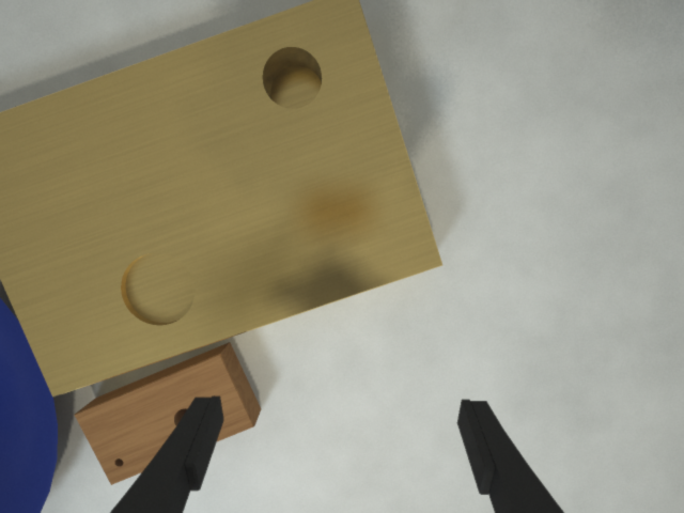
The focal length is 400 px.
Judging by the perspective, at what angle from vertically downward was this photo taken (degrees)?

6

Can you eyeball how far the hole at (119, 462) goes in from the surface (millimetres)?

4

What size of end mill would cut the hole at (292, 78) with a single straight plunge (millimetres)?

27

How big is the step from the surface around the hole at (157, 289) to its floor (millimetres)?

4

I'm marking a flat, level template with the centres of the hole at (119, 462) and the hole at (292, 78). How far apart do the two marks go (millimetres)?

208

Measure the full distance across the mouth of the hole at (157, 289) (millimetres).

35

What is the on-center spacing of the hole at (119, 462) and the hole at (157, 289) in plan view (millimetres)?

94

